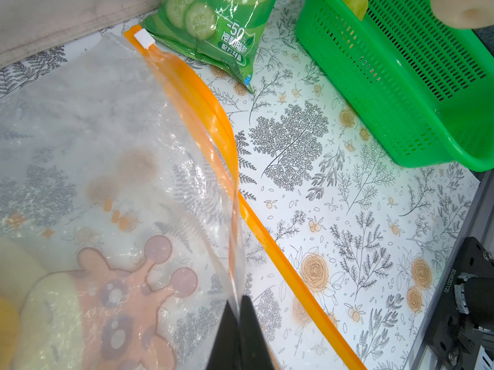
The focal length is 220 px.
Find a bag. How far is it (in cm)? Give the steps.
Pixel: (210, 18)
Opposite edges: (159, 8), (261, 35)
Size in the image = √((261 − 159)² + (35 − 8)²) = 106 px
Actual size ≈ 12.2 cm
Depth = focal length × actual size ÷ size in the image = 220 × 12.2 ÷ 106 = 25.3 cm
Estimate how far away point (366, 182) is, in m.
0.343
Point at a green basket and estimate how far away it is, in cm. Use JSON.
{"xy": [428, 89], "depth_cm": 44.6}
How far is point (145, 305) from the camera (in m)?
0.211
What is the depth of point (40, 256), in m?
0.200
